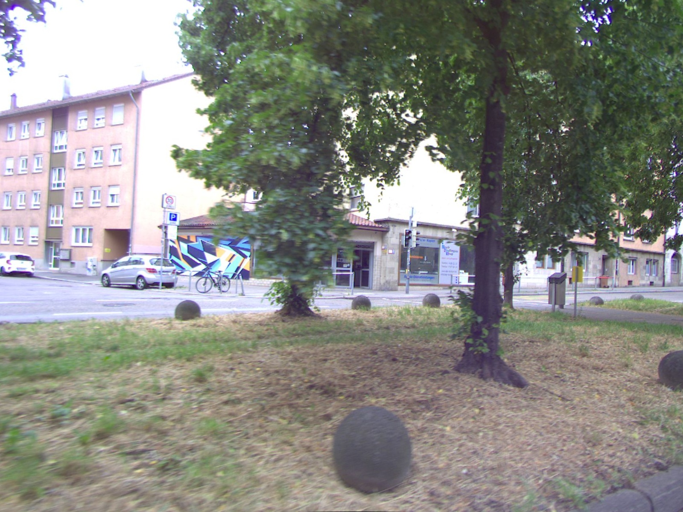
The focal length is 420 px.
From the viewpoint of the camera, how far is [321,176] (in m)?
3.29

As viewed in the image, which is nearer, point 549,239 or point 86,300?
point 549,239

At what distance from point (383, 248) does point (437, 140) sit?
17927mm

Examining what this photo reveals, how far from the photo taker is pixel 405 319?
8.06 meters

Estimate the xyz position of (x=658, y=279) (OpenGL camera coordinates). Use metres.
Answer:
(28.61, -2.02, -36.78)

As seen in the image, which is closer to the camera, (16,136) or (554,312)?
(554,312)

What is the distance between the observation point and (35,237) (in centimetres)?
3377

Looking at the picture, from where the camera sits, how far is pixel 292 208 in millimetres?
3059

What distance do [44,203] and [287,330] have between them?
3482cm

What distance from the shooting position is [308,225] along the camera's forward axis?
2960mm

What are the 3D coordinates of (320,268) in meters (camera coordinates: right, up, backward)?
(-0.14, -0.08, -2.89)

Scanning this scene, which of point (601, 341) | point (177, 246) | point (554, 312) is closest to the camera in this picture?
point (601, 341)

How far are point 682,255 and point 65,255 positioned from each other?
2160 inches

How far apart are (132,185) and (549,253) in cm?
2968

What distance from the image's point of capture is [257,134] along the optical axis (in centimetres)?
365

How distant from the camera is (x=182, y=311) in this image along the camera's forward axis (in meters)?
8.18

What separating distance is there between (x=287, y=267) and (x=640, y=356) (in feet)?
17.1

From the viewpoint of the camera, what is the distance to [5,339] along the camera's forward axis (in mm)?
5865

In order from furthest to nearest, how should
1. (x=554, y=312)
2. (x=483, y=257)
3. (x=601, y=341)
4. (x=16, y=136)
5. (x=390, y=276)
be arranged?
(x=16, y=136) > (x=390, y=276) > (x=554, y=312) > (x=601, y=341) > (x=483, y=257)

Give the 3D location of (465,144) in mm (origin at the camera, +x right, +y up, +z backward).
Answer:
(1199, 1036, -4014)

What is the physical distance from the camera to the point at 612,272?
1293 inches

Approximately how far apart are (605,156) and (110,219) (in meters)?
31.4
